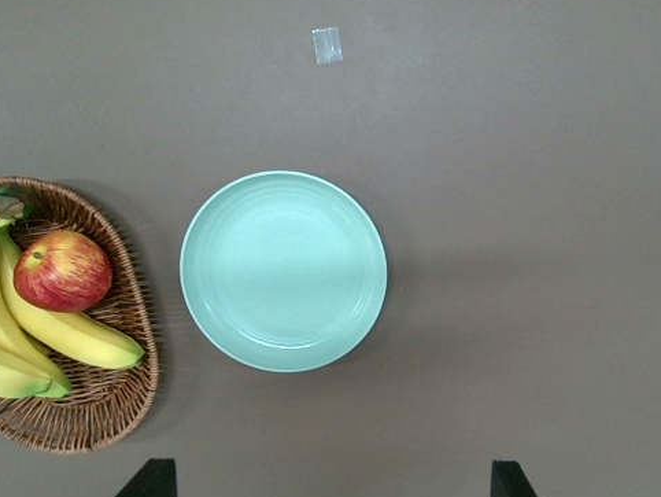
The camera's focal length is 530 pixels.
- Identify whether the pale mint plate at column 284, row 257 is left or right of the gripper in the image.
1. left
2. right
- 1.
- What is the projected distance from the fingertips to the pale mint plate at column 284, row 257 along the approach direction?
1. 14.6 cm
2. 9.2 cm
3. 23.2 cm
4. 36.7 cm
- 4.
